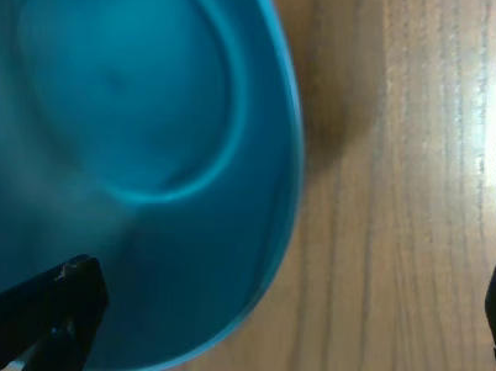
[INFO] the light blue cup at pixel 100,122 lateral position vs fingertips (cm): left: 8.0
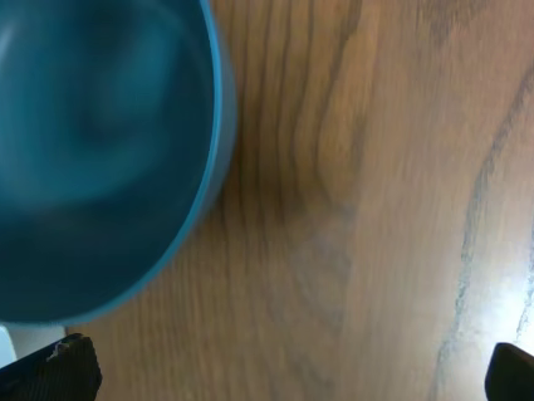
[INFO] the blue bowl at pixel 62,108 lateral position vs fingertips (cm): left: 11.4
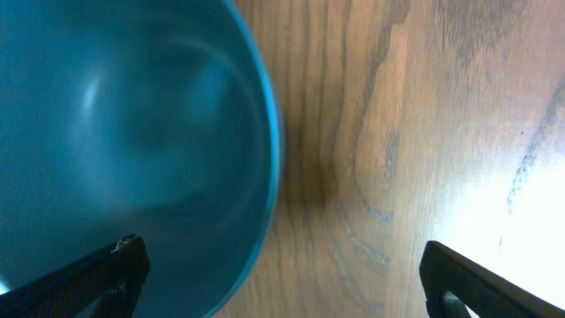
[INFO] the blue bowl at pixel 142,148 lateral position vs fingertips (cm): left: 8.7
